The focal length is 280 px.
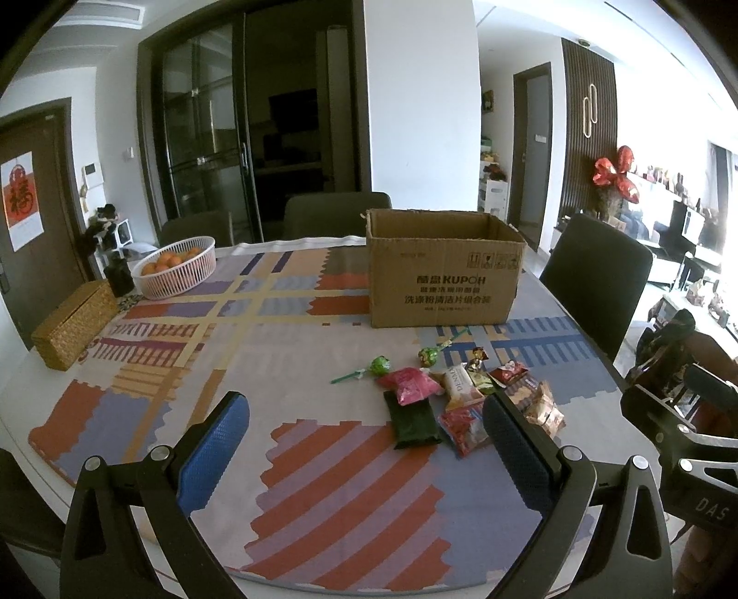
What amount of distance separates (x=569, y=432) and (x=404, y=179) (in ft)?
4.725

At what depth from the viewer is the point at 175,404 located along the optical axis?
0.318 meters

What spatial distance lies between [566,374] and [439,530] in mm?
289

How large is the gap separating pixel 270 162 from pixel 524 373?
5.862 ft

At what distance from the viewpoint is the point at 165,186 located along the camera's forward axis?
149.4 cm

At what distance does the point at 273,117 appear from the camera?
137.8cm

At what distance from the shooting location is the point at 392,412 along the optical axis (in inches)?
12.05

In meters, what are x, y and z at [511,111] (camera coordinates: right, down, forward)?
(1.840, -2.545, 2.544)

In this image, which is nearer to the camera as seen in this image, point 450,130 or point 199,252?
point 199,252

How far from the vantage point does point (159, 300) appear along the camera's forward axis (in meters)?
0.568

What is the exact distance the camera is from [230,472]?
246 millimetres

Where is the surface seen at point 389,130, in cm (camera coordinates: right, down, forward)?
(12.2, -95.4, 125.5)

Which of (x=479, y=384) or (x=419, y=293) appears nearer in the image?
(x=479, y=384)

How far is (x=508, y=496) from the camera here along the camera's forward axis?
0.212m

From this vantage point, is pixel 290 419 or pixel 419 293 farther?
pixel 419 293

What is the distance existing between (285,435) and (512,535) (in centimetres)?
26.4

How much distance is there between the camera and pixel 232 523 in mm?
197

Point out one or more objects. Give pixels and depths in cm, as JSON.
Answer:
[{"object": "dark green packet", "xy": [412, 422], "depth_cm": 29.0}, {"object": "cream biscuit packet", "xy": [461, 390], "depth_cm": 30.8}, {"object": "pink packet", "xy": [408, 384], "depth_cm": 30.5}]
